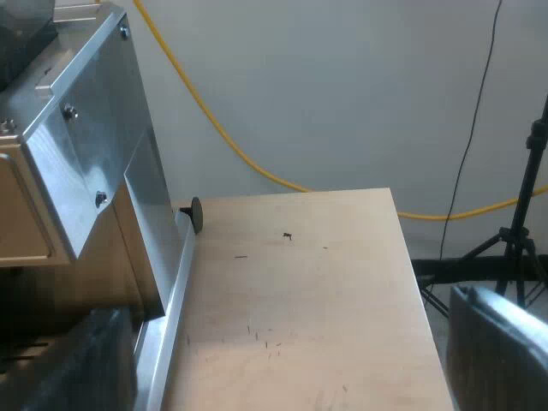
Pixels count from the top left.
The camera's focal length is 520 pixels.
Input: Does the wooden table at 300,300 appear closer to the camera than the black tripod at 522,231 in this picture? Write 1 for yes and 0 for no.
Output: 1
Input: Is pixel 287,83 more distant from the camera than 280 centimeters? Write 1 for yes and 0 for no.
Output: 0
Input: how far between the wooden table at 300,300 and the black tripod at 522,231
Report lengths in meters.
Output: 0.760 meters
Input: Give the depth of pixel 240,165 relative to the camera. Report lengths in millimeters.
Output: 1305 millimeters
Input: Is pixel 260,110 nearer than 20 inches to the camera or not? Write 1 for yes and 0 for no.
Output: 0
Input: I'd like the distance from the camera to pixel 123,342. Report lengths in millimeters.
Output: 99 millimeters
